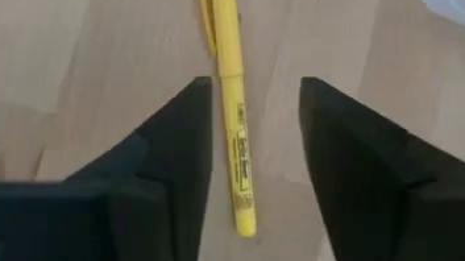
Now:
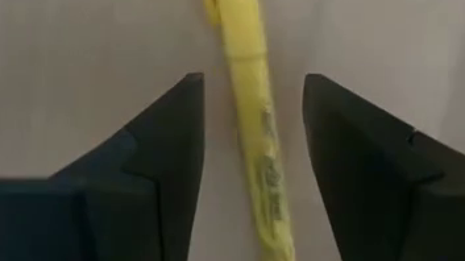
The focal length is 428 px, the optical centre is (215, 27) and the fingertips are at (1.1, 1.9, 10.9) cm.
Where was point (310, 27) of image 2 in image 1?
[270, 60]
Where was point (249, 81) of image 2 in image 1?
[231, 90]
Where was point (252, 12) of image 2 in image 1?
[235, 49]
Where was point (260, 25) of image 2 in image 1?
[240, 57]
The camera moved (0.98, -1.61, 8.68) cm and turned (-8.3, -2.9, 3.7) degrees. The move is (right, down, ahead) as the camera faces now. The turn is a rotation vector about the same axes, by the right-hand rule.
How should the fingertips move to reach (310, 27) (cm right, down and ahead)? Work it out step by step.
Same point in image 1: (270, 60)
Lens distortion: small
Corrected for the turn = (270, 60) rotated by (8.3, 2.9, -3.7) degrees = (292, -6)
Shift in y = -6 - 27 = -33 px
Pixels from centre = -6 - 27 = -33 px
Depth = (focal length × move down - pixels from centre × move ahead) / shift = (428 × (-1.61) - (-33) × 8.68) / (-33) = (-689.08 - (-286.44)) / (-33) = -402.64 / (-33) = 12.2 cm
Right of the camera = (x - centre x) × depth / focal length = (310 - 215) × 12.2 / 428 = 2.7 cm
Down from the camera = (y - centre y) × depth / focal length = (27 - 27) × 12.2 / 428 = 0.0 cm
Offset = (right, down, depth) - fingertips = (2.7, 0.0, 12.2) - (1.1, 1.9, 10.9) = (1.6, -1.9, 1.3) cm
Between the fingers? no
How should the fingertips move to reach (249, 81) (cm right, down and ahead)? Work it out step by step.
Same point in image 1: (231, 90)
Lens distortion: small
Corrected for the turn = (231, 90) rotated by (8.3, 2.9, -3.7) degrees = (255, 26)
Shift in y = 26 - 81 = -55 px
Pixels from centre = 26 - 27 = -1 px
Depth = (focal length × move down - pixels from centre × move ahead) / shift = (428 × (-1.61) - (-1) × 8.68) / (-55) = (-689.08 - (-8.68)) / (-55) = -680.4 / (-55) = 12.4 cm
Right of the camera = (x - centre x) × depth / focal length = (249 - 215) × 12.4 / 428 = 1.0 cm
Down from the camera = (y - centre y) × depth / focal length = (81 - 27) × 12.4 / 428 = 1.6 cm
Offset = (right, down, depth) - fingertips = (1.0, 1.6, 12.4) - (1.1, 1.9, 10.9) = (-0.1, -0.3, 1.5) cm
Between the fingers? maybe
